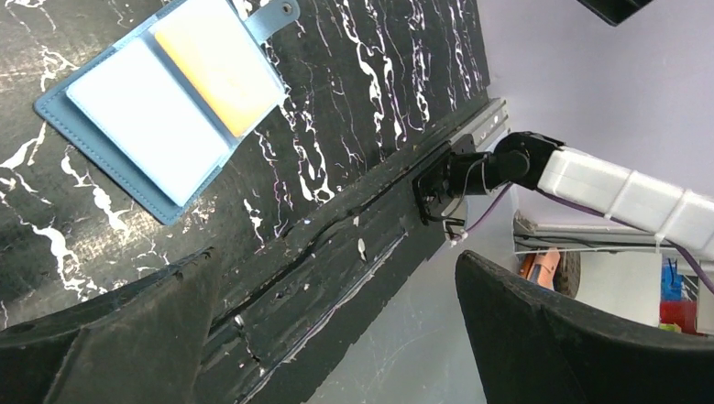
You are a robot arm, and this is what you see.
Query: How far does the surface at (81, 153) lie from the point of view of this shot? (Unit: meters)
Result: 0.227 m
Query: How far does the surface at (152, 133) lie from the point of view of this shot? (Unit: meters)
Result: 0.247 m
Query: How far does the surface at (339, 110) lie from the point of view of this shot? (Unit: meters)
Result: 0.411 m
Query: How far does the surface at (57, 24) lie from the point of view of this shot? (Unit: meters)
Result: 0.217 m
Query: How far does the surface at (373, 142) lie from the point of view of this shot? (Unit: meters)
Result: 0.459 m
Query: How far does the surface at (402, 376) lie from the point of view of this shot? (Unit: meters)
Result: 0.505 m
